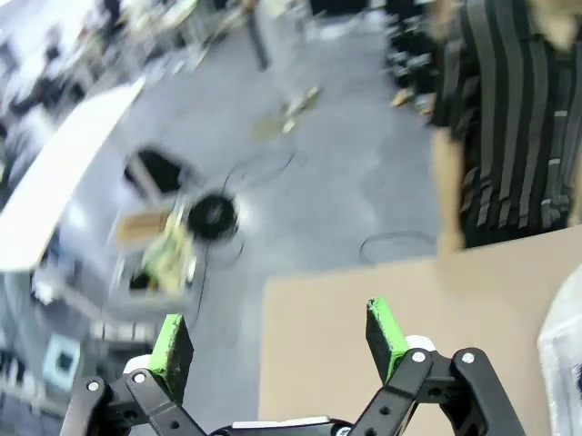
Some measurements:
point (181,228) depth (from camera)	1.83 m
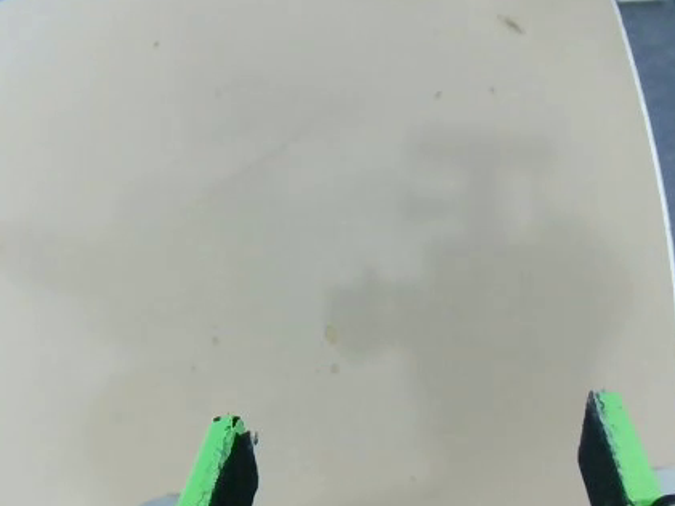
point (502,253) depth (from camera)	0.36 m
